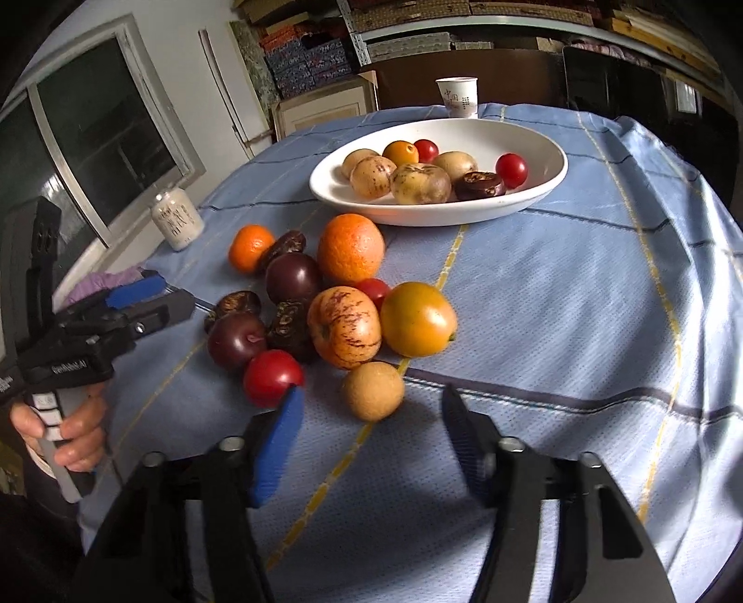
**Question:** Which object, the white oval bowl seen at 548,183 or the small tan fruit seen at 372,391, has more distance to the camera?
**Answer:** white oval bowl

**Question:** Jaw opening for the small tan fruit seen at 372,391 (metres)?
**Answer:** 0.028

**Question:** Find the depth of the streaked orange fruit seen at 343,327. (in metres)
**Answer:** 0.127

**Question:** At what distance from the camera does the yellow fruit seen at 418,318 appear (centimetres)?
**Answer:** 12.9

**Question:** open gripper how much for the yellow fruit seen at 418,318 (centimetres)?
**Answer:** 3.6

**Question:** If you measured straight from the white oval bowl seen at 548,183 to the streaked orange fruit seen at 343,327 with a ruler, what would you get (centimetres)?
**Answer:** 17.4

